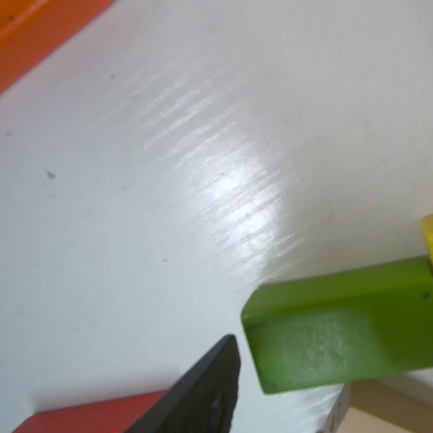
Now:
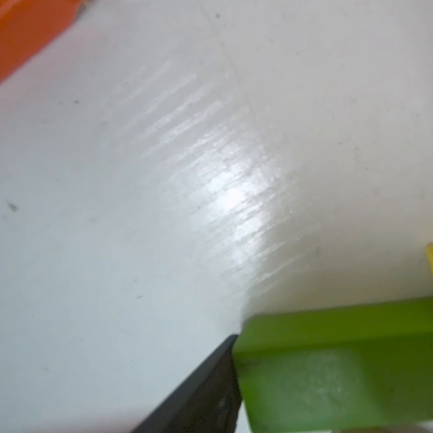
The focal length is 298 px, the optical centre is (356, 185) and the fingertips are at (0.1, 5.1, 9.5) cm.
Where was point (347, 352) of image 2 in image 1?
[347, 309]
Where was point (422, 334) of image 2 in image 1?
[414, 286]
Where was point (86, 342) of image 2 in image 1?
[114, 304]
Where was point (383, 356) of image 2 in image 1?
[379, 309]
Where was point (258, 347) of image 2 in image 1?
[266, 309]
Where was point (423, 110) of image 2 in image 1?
[427, 85]
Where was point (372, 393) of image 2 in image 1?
[369, 345]
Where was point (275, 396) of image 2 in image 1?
[282, 355]
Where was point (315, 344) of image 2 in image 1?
[317, 303]
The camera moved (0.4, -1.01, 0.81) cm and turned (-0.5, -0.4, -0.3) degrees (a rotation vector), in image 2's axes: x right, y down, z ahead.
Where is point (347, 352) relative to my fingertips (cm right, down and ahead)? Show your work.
Same point in image 1: (347, 309)
Lens distortion: small
With the camera's turn undone = (347, 309) rotated by (0.5, 0.4, 0.3) degrees = (348, 306)
Disparity in y = 306 - 352 = -46 px
Pixels from centre = 306 - 185 = 121 px
Depth = (focal length · move down - pixels from centre · move ahead) / disparity = (298 · (-1.01) - 121 · 0.81) / (-46) = (-300.98 - 98.01) / (-46) = -398.99 / (-46) = 8.7 cm
Right of the camera ≈ -0.2 cm
Down from the camera ≈ 4.5 cm
Offset = (right, down, depth) - fingertips = (-0.2, 4.5, 8.7) - (0.1, 5.1, 9.5) = (-0.3, -0.6, -0.8) cm
Is that point where the fingertips would close? yes
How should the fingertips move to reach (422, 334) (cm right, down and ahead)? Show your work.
Same point in image 1: (414, 286)
Lens distortion: small
With the camera's turn undone = (414, 286) rotated by (0.5, 0.4, 0.3) degrees = (415, 284)
Disparity in y = 284 - 334 = -50 px
Pixels from centre = 284 - 185 = 99 px
Depth = (focal length · move down - pixels from centre · move ahead) / disparity = (298 · (-1.01) - 99 · 0.81) / (-50) = (-300.98 - 80.19) / (-50) = -381.17 / (-50) = 7.6 cm
Right of the camera ≈ 1.7 cm
Down from the camera ≈ 3.6 cm
Offset = (right, down, depth) - fingertips = (1.7, 3.6, 7.6) - (0.1, 5.1, 9.5) = (1.6, -1.5, -1.9) cm
Is that point where the fingertips would close? no
